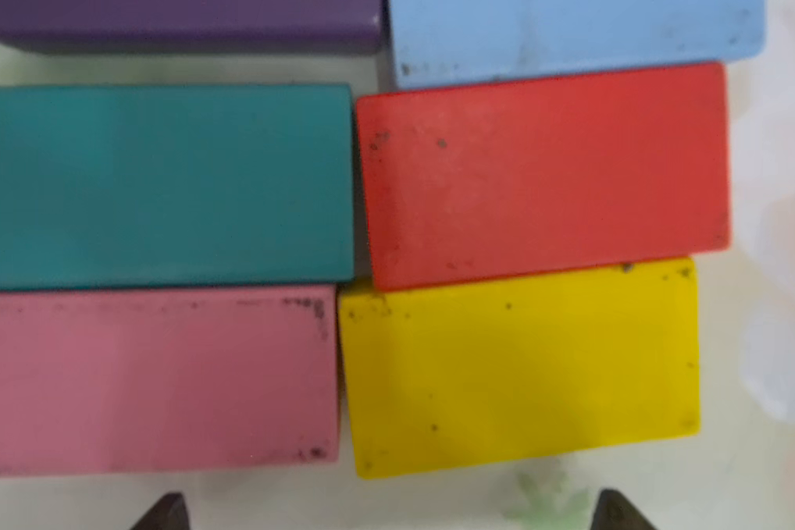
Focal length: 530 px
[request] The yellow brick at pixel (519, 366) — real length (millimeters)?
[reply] Roughly 60 mm.
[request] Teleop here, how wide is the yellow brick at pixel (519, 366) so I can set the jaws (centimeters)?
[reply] Roughly 2.9 cm.
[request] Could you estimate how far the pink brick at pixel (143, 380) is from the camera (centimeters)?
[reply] Roughly 8.3 cm.
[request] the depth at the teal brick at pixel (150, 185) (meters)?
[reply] Roughly 0.080 m.
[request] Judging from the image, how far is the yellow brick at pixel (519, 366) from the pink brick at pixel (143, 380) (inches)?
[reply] Roughly 2.4 in.
